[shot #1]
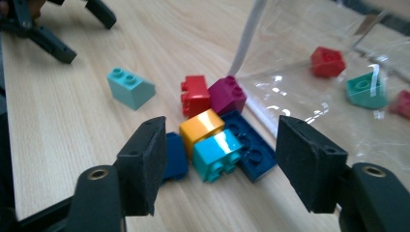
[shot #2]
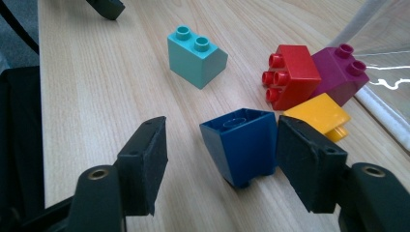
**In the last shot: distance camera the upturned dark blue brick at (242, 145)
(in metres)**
0.103

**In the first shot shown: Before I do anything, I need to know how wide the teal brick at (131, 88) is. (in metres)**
0.043

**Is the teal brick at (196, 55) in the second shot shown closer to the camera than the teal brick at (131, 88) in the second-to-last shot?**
Yes

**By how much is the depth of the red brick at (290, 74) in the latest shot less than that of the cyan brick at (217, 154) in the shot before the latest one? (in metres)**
0.028

